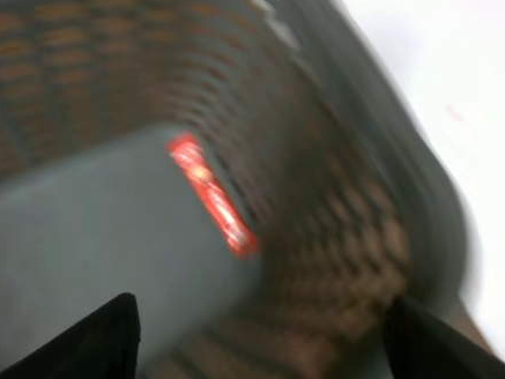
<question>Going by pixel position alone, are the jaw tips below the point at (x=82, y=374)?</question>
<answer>no</answer>
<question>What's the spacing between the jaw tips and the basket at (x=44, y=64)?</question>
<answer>9.4 in</answer>
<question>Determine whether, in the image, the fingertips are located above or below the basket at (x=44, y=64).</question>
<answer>below</answer>
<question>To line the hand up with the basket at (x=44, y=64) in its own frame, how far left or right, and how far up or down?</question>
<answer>left: 5.7 in and up: 1.3 in</answer>
